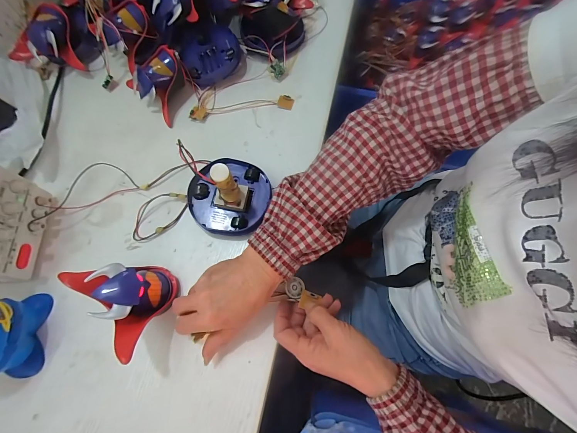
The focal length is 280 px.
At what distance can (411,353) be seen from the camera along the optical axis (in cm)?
44.8

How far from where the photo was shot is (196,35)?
1.596ft

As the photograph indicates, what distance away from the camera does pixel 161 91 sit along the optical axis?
1.490 ft

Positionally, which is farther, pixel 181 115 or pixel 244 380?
pixel 181 115

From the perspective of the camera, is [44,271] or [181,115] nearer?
[44,271]

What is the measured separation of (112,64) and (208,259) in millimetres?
415

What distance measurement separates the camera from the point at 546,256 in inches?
7.84

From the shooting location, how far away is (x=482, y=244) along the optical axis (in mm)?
241

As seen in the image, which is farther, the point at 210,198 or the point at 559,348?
the point at 210,198

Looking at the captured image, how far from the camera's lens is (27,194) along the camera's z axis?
0.36m

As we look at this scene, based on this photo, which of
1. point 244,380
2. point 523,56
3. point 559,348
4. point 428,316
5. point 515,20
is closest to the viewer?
point 559,348

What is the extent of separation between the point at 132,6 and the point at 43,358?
53.0 cm

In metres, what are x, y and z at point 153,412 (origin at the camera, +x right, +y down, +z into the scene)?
(-0.153, 0.222, 0.318)

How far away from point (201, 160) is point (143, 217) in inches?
4.63

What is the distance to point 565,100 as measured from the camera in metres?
0.19

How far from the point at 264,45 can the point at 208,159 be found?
0.21 m

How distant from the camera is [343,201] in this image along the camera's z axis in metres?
0.30

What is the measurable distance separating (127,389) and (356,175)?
1.174 ft

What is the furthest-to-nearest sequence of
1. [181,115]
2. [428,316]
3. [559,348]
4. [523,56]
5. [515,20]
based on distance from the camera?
[515,20]
[181,115]
[428,316]
[523,56]
[559,348]

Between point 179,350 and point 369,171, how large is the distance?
11.88 inches

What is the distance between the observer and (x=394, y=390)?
268 millimetres

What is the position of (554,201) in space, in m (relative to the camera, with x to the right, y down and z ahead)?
(0.191, -0.011, 0.201)

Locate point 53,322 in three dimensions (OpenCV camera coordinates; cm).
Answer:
(-29.7, 13.4, 35.5)
